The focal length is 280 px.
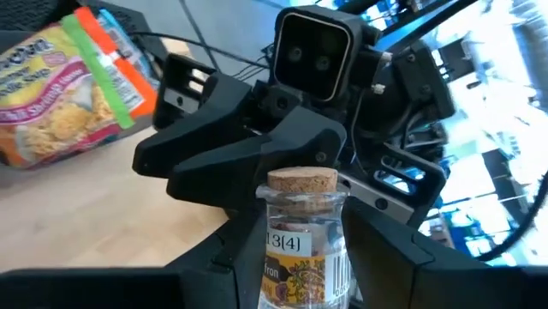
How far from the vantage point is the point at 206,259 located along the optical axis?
0.06m

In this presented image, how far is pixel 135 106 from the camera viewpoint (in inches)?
11.52

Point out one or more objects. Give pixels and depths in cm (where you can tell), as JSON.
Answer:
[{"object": "small glass jar", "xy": [301, 249]}, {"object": "cork stopper", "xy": [301, 179], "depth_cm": 9.7}]

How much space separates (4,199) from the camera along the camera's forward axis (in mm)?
277

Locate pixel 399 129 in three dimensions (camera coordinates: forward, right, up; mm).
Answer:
(192, 86, 19)

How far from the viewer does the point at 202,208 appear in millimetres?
483

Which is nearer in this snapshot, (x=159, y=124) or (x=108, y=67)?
(x=159, y=124)

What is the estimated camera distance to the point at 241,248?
66mm

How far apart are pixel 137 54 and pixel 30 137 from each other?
0.13 metres

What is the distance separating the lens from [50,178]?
314 millimetres

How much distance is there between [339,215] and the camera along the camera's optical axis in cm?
10.1

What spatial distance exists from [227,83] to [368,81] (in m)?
0.08

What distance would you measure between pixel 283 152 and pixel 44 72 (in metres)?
0.27

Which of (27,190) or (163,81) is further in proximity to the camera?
(27,190)

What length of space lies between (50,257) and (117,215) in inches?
3.29

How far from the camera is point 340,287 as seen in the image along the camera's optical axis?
0.329 ft

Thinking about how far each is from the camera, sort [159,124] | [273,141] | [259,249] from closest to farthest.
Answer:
[259,249]
[273,141]
[159,124]

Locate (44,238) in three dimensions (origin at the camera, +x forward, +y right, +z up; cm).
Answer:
(29.2, -24.6, -8.6)
